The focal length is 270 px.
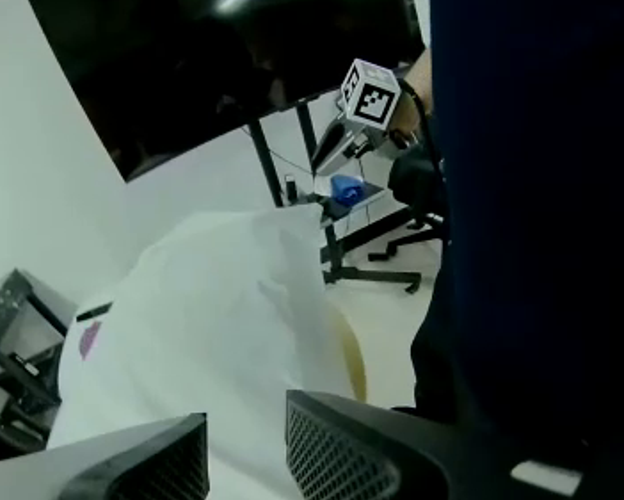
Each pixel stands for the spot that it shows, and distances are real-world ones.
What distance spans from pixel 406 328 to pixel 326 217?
25.99 inches

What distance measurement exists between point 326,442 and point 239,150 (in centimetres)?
128.4

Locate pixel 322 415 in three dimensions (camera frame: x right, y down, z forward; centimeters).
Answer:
(0.6, 5.7, 8.5)

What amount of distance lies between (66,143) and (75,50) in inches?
22.24

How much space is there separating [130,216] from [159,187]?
0.198 m

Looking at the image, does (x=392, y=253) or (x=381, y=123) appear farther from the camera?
(x=392, y=253)

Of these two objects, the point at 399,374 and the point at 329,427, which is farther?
the point at 399,374

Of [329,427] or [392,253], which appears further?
[392,253]

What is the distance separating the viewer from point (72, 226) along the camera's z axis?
937mm

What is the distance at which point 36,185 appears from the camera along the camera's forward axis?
782 mm

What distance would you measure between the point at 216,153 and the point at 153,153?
0.514 m

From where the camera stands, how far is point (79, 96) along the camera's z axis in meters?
0.491

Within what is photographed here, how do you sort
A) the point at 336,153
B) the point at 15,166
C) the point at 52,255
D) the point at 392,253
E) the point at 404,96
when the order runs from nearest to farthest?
the point at 404,96 → the point at 336,153 → the point at 15,166 → the point at 52,255 → the point at 392,253

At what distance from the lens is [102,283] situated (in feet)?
3.673

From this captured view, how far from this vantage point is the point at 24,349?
945 mm

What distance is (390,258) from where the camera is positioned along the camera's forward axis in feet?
5.280

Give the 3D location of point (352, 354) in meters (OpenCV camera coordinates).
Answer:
(0.066, 0.158, 0.399)

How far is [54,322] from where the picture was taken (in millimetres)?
1014

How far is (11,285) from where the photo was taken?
2.515 ft

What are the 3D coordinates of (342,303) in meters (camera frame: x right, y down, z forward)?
(0.163, 0.277, 1.414)

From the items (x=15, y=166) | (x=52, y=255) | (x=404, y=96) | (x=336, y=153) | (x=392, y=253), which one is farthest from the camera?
(x=392, y=253)

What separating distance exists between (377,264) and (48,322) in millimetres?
1926

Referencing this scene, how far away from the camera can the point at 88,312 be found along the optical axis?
0.957 m
